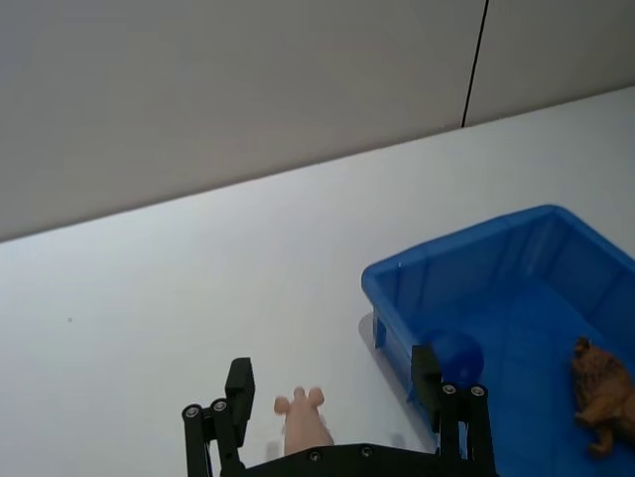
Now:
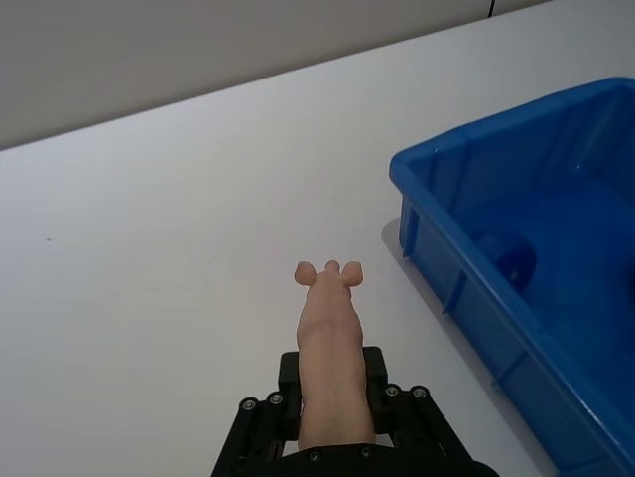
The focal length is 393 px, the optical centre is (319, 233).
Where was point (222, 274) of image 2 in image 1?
[218, 359]
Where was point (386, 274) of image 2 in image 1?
[360, 364]
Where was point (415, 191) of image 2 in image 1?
[380, 302]
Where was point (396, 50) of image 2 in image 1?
[379, 155]
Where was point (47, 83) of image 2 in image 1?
[78, 180]
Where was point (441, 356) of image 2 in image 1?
[404, 442]
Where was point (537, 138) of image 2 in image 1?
[486, 252]
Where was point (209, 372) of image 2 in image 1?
hidden
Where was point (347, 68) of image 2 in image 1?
[336, 170]
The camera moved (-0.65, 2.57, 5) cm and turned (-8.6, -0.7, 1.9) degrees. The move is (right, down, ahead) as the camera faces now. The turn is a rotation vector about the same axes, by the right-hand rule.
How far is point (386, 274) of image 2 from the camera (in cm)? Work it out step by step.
In image 1: (360, 364)
Lens distortion: small
With the camera's turn undone = (360, 364) rotated by (8.6, 0.7, -1.9) degrees = (366, 300)
Parallax in y = 300 - 274 = 26 px
Pixels from centre = 300 - 233 = 67 px
Depth = (focal length × move down - pixels from centre × move ahead) / parallax = (393 × 2.57 - 67 × 5) / 26 = (1010.01 - 335) / 26 = 675.01 / 26 = 26.0 cm
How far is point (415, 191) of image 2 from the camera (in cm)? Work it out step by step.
In image 1: (380, 302)
Lens distortion: small
With the camera's turn undone = (380, 302) rotated by (8.6, 0.7, -1.9) degrees = (385, 240)
Parallax in y = 240 - 191 = 49 px
Pixels from centre = 240 - 233 = 7 px
Depth = (focal length × move down - pixels from centre × move ahead) / parallax = (393 × 2.57 - 7 × 5) / 49 = (1010.01 - 35) / 49 = 975.01 / 49 = 19.9 cm
